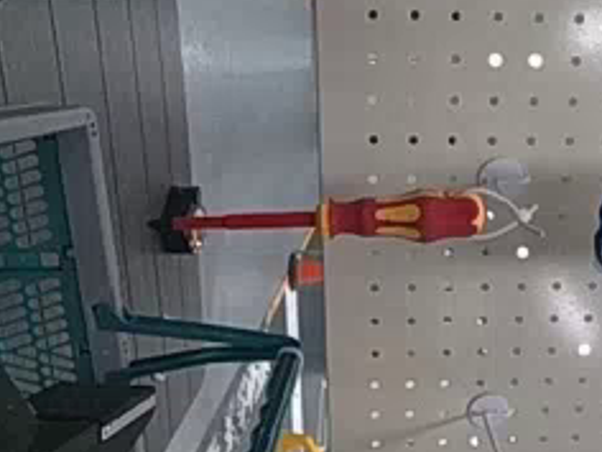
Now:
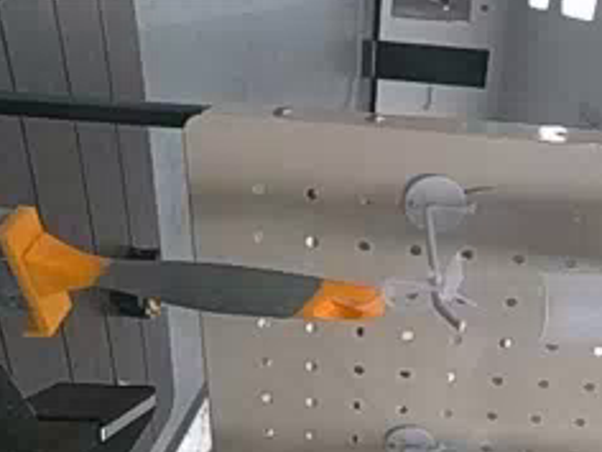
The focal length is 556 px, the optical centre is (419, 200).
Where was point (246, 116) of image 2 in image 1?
out of view
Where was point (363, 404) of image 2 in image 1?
[460, 145]
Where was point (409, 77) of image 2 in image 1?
hidden
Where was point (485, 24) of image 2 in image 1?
hidden
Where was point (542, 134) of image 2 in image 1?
out of view
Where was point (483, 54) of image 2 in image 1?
hidden
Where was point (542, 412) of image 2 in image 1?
out of view
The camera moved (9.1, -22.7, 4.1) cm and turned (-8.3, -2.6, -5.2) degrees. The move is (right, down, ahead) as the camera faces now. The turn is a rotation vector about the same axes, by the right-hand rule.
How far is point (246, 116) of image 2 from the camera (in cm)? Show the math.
In image 1: out of view, so can't triangulate
Estimated depth ≈ 28.6 cm
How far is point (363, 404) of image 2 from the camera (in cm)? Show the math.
In image 1: (460, 145)
Lens distortion: small
Corrected for the turn = (460, 145) rotated by (8.3, 2.6, 5.2) degrees = (496, 67)
Disparity in y = 67 - 404 = -337 px
Pixels from centre = 67 - 200 = -133 px
Depth = (focal length * move down - pixels from centre * move ahead) / disparity = (556 * (-22.7) - (-133) * 4.1) / (-337) = (-12621.2 - (-545.3)) / (-337) = -12075.9 / (-337) = 35.8 cm
